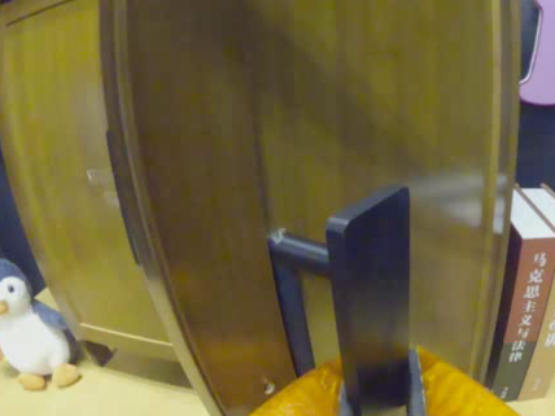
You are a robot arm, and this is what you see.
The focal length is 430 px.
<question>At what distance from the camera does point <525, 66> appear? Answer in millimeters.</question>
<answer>Around 693 mm</answer>
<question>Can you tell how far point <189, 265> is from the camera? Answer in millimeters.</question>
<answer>Around 122 mm</answer>
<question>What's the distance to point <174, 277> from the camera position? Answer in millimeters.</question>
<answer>Around 117 mm</answer>
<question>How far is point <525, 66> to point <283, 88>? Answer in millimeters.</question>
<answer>Around 801 mm</answer>
